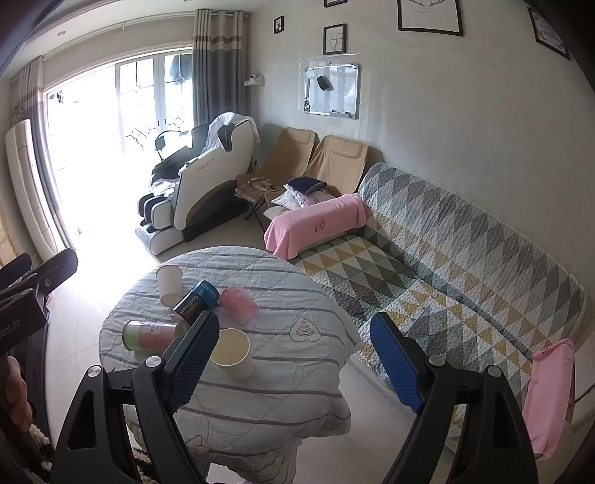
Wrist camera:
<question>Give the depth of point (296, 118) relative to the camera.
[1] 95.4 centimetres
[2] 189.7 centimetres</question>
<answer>[2] 189.7 centimetres</answer>
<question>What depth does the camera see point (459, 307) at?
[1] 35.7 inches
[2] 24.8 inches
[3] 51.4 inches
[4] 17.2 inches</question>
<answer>[1] 35.7 inches</answer>
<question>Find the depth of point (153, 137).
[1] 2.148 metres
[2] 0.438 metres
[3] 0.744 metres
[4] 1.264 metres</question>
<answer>[1] 2.148 metres</answer>
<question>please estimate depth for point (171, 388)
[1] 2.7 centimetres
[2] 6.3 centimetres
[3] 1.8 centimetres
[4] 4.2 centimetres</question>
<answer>[2] 6.3 centimetres</answer>
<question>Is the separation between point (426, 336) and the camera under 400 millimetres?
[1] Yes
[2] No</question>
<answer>[2] No</answer>
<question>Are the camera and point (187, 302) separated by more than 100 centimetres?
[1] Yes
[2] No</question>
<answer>[2] No</answer>
